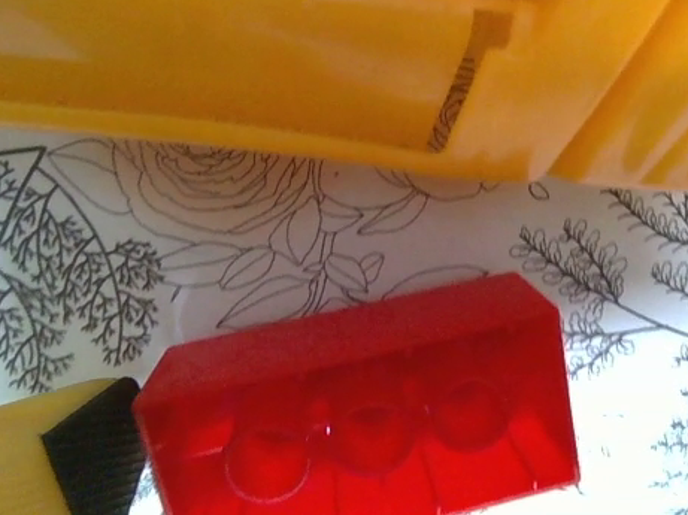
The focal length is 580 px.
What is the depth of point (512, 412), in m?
0.091
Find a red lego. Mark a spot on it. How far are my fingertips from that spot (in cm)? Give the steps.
Where the fingertips would meet: pixel (419, 403), depth ≈ 9.4 cm
Red lego: pixel (367, 405), depth ≈ 8.7 cm
Ahead = object depth − fingertip depth = 8.7 − 9.4 = -0.7 cm
Right of the fingertips ≈ -0.8 cm
Down from the fingertips ≈ -0.2 cm
Straight-line distance = √(ahead² + right² + down²) = √((-0.7)² + (-0.8)² + (-0.2)²) = 1.1 cm
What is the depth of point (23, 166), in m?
0.097
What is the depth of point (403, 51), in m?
0.061
